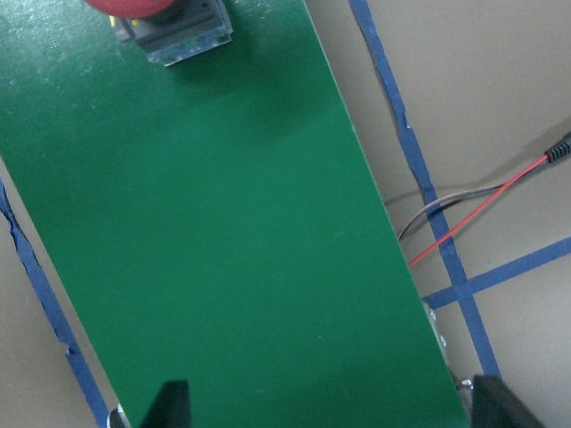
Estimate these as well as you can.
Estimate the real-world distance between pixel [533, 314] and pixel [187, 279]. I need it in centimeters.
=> About 21.7 cm
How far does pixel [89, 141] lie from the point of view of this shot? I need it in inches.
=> About 8.1 in
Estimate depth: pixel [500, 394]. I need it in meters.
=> About 0.128 m
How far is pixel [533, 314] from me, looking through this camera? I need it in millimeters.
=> About 289 mm
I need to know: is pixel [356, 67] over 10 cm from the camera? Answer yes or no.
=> Yes
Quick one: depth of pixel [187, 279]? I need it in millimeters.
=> About 213 mm
